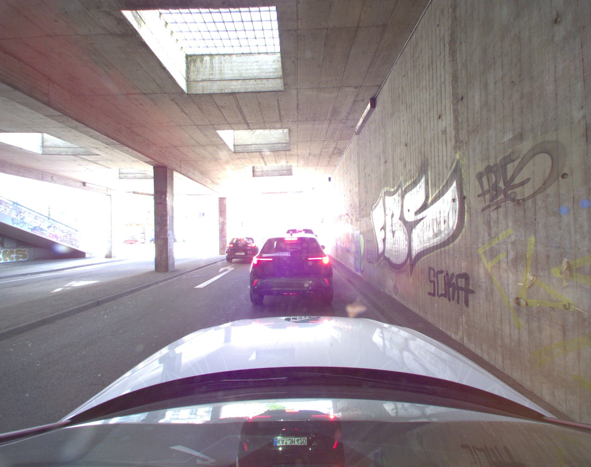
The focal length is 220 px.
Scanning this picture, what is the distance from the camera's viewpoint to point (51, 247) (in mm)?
14397

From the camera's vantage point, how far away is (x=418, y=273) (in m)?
3.83

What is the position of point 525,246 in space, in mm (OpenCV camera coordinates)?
(2044, 131, 2003)

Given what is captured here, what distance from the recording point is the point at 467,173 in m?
2.66

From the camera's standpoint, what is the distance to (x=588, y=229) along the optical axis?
1.57m

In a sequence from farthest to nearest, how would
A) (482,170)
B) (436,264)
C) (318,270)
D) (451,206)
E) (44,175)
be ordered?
(44,175) → (318,270) → (436,264) → (451,206) → (482,170)

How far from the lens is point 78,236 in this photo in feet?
49.2

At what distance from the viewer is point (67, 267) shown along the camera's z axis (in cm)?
1176

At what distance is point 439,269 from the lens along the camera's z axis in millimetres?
3271

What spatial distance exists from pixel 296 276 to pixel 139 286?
477 cm

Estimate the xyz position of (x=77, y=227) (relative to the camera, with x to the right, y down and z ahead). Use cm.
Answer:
(-1688, -33, 1681)

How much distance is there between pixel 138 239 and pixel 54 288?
45728 mm

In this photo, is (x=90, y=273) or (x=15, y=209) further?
(x=15, y=209)

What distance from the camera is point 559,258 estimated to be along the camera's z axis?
1.75 meters

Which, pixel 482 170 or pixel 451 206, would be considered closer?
pixel 482 170

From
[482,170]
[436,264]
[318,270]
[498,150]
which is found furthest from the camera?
[318,270]

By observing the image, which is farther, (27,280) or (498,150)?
(27,280)

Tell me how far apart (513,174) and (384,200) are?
3.14 meters

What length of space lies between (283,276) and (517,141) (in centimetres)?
368

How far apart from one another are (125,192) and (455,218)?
2085 centimetres

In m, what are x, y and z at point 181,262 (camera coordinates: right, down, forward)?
(-6.61, 1.66, 12.41)

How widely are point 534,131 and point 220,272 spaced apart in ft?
29.1

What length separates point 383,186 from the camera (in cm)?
528
